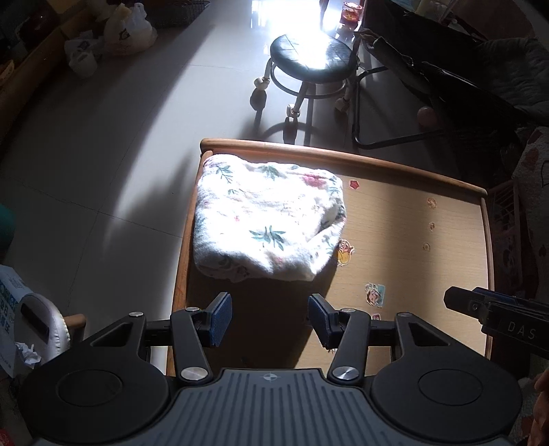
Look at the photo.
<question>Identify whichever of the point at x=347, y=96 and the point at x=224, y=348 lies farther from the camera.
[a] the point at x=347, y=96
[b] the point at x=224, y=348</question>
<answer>a</answer>
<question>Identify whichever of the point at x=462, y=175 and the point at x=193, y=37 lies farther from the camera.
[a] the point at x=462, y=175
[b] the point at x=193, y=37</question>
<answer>b</answer>
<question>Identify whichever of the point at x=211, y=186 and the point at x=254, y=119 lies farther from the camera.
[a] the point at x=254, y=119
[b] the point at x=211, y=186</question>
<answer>a</answer>
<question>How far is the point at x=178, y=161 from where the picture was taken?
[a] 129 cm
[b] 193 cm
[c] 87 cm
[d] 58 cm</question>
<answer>c</answer>
